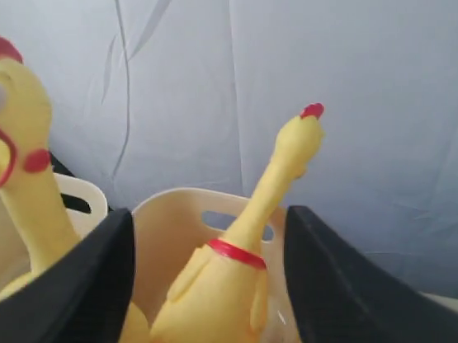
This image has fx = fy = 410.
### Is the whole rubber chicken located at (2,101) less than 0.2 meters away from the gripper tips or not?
Yes

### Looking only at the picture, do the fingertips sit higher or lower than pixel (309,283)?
Higher

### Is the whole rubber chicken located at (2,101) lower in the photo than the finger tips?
No

